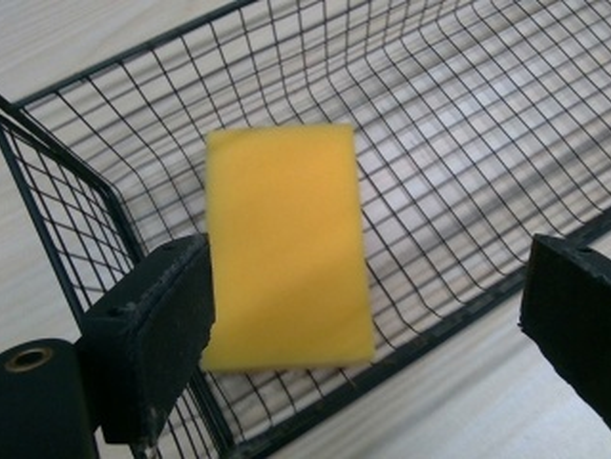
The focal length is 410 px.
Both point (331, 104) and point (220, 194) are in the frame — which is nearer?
point (220, 194)

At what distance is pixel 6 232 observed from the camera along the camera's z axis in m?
0.223

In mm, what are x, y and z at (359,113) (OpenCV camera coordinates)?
(31, -65, 232)

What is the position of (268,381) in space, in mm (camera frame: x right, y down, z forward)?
(-17, 70, 193)

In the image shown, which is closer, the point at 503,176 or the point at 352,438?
the point at 352,438

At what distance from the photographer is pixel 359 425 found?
7.31 inches

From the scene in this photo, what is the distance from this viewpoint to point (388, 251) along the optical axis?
0.682 ft

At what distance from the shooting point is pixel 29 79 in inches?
9.88

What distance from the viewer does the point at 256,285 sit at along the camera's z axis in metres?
0.173

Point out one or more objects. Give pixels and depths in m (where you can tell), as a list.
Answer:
- basket [71, 197]
- sponge [287, 241]: 0.178 m

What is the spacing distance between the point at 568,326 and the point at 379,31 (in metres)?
0.198

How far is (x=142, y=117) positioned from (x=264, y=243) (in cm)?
11.7

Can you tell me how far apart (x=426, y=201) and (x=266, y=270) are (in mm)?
95

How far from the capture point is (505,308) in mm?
197

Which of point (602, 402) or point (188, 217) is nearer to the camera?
point (602, 402)

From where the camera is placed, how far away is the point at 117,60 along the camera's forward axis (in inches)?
6.28

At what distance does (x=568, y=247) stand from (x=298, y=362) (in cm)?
11.2

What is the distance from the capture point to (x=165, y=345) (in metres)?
0.073
